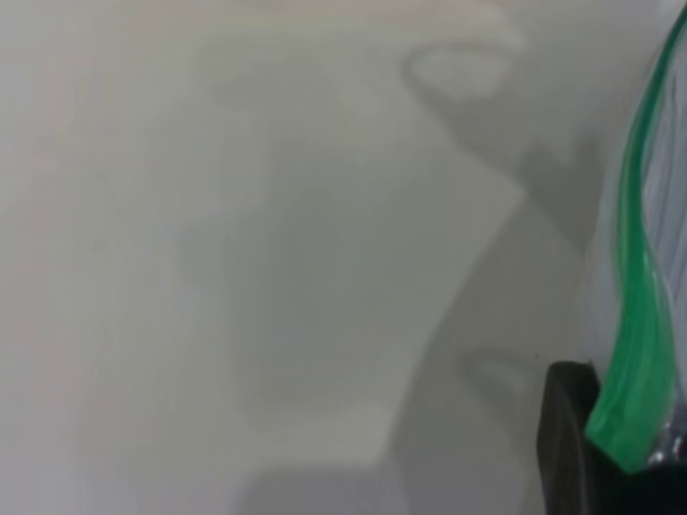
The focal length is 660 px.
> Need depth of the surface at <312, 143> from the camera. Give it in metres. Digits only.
0.326
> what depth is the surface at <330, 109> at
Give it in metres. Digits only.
0.332
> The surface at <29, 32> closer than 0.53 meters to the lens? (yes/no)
yes
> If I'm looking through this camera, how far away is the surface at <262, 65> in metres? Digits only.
0.340
